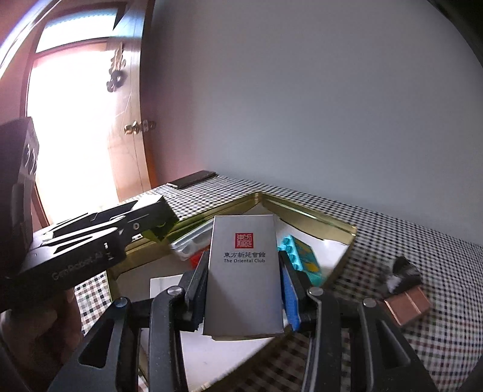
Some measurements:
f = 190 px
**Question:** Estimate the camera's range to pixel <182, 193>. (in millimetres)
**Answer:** 479 millimetres

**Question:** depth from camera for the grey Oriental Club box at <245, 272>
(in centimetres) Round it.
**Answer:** 9 centimetres

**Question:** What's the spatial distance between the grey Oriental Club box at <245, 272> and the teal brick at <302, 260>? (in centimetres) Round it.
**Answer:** 10 centimetres

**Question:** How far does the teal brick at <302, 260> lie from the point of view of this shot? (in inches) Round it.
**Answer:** 7 inches

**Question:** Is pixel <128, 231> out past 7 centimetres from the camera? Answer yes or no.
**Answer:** yes

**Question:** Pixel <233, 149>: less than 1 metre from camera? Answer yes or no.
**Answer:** yes

